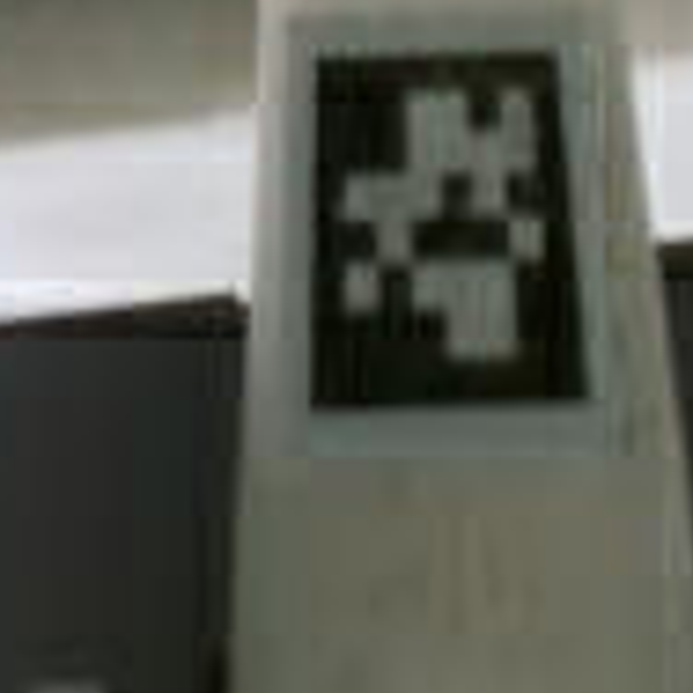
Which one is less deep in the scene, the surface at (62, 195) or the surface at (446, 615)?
surface at (446, 615)

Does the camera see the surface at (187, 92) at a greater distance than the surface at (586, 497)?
yes

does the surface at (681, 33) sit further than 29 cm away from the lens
no

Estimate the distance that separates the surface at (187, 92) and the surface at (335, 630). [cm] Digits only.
12.6

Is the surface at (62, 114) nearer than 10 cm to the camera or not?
no

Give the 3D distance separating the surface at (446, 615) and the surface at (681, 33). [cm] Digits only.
12.2

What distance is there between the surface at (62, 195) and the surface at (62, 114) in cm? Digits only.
0.8

